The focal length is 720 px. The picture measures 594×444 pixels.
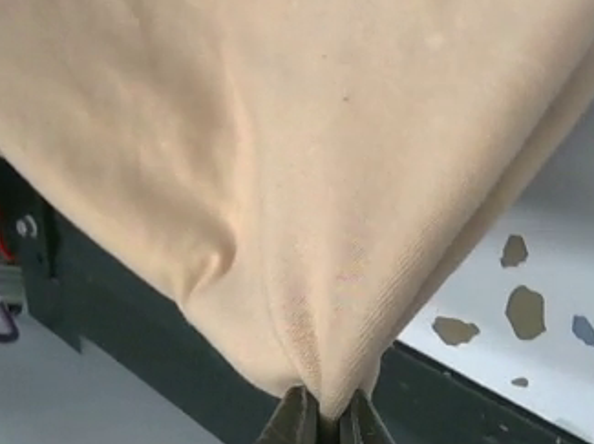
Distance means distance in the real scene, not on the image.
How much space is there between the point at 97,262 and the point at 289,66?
230 millimetres

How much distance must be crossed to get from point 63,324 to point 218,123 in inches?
11.15

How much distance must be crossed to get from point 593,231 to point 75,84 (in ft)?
0.565

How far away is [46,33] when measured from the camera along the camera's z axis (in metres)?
0.256

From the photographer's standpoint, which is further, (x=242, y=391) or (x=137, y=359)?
(x=137, y=359)

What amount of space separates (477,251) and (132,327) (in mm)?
237

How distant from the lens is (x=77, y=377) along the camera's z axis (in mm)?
481

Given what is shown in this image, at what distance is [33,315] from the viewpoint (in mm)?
501

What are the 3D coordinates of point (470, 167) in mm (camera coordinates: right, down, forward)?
(38, -12, 157)

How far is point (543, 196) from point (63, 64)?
163 millimetres

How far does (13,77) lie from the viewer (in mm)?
251

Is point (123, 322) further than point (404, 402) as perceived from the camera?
Yes

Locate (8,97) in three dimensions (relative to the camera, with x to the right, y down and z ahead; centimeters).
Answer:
(-9.5, -4.0, 24.8)

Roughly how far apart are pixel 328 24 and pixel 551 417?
0.479 feet

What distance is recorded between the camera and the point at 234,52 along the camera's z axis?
0.246 m

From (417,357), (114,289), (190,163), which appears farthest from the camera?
(114,289)

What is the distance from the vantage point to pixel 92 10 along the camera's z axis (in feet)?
0.850

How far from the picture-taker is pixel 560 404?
229 millimetres

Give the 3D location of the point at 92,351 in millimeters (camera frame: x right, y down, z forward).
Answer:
(-129, 83, 455)

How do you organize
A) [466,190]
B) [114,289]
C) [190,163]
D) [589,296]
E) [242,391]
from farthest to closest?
[114,289] > [242,391] > [190,163] > [589,296] > [466,190]

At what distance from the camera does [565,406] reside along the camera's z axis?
228 mm

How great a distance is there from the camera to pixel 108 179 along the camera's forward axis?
0.777ft

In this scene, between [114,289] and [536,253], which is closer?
[536,253]
